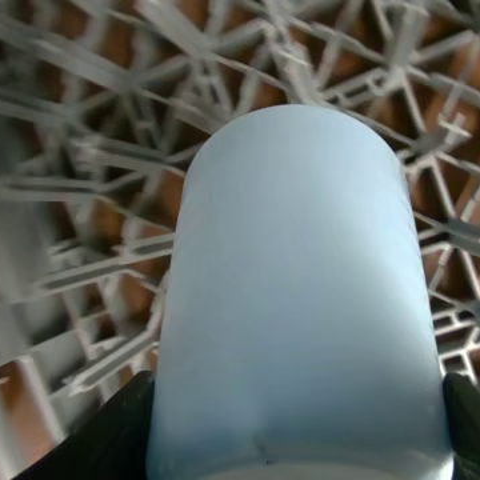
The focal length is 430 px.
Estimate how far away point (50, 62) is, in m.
0.293
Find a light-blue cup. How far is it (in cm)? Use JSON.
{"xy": [299, 398], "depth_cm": 6.5}
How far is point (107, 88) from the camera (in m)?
0.285
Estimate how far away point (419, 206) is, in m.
0.273
